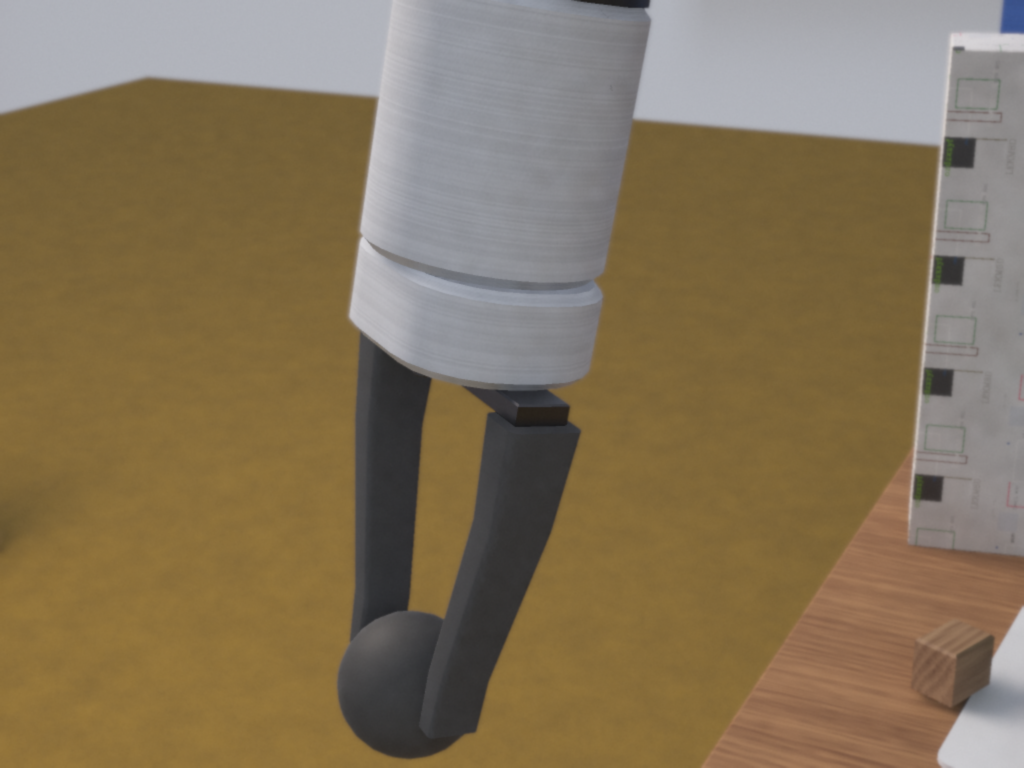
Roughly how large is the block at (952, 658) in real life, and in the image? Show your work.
Real size ≈ 4.2 cm
Edges: (947, 705), (957, 620)
Size in the image = √((957 − 947)² + (705 − 620)²) = 86 px
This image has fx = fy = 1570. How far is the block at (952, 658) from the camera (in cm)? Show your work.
Depth = focal length × real size / size in the image = 1570 × 4.2 / 86 = 76.7 cm
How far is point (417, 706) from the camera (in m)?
0.441
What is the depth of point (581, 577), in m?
2.393
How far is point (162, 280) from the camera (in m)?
3.855
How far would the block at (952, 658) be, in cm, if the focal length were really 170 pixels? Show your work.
Depth = focal length × real size / size in the image = 170 × 4.2 / 86 = 8.3 cm
